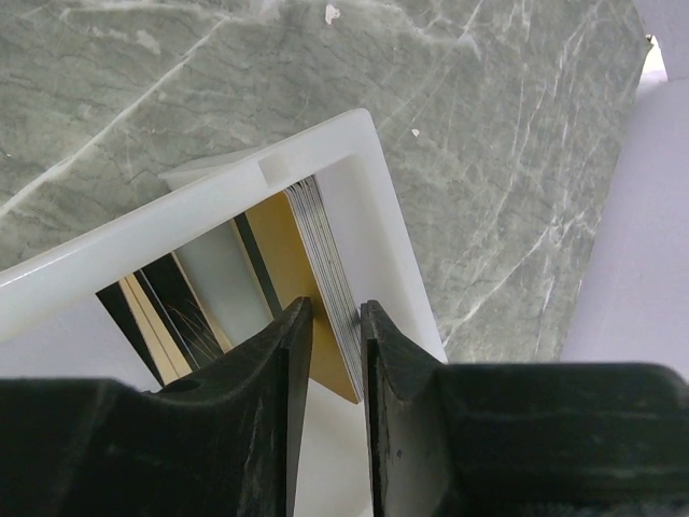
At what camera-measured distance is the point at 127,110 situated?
149mm

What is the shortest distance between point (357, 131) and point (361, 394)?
0.092 meters

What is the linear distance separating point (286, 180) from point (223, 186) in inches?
0.64

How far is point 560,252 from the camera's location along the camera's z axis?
1.212 ft

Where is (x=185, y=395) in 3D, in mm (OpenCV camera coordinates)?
(-27, 23, 69)

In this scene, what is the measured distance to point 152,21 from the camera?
0.151 metres

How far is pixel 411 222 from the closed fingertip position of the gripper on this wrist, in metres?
0.111

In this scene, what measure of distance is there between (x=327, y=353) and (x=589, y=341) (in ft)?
1.245

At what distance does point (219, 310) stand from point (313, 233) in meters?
0.070

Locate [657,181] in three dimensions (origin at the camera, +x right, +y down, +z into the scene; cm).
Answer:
(32.8, -8.0, 45.1)

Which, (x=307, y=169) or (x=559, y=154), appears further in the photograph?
(x=559, y=154)

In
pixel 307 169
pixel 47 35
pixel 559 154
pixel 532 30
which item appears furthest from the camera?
pixel 559 154

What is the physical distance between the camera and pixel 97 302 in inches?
5.70

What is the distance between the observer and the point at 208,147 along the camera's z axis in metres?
0.169

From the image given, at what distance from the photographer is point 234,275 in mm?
175

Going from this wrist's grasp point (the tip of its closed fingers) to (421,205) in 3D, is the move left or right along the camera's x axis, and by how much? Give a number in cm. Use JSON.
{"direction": "right", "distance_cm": 4.4}

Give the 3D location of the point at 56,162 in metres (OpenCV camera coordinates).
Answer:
(-0.098, -0.031, 0.138)

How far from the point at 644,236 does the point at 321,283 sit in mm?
440

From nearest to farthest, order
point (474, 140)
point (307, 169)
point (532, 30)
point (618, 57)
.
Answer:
1. point (307, 169)
2. point (474, 140)
3. point (532, 30)
4. point (618, 57)

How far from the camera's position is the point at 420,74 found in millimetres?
238

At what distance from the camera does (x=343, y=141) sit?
0.115 m

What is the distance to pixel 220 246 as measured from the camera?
6.71 inches

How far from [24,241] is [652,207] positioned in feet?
1.732

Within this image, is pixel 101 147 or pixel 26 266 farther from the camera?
pixel 101 147

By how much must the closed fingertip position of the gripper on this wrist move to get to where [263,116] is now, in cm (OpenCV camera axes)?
(-3.5, -7.7, 3.3)

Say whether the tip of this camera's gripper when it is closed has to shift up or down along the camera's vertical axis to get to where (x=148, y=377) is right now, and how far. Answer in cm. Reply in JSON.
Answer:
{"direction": "down", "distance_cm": 2.9}

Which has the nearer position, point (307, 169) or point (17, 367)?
point (307, 169)
